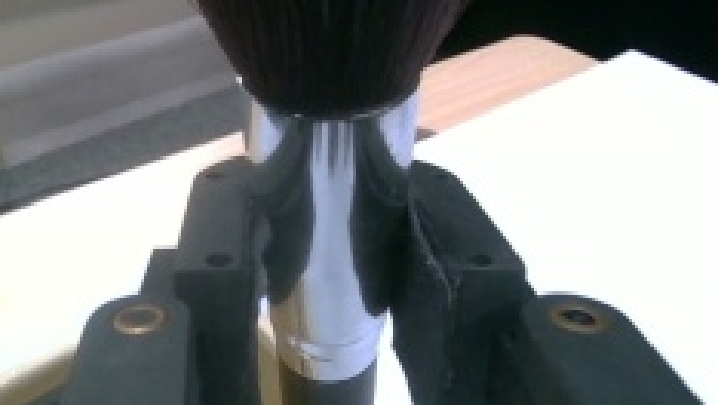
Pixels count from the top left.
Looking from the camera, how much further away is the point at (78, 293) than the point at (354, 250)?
Approx. 23.0 centimeters
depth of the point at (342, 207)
Approx. 8.3 centimeters
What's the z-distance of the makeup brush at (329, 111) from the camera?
Approx. 7.6 centimeters
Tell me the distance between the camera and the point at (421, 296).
Approx. 8.6 centimeters
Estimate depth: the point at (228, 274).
Approx. 7.4 centimeters
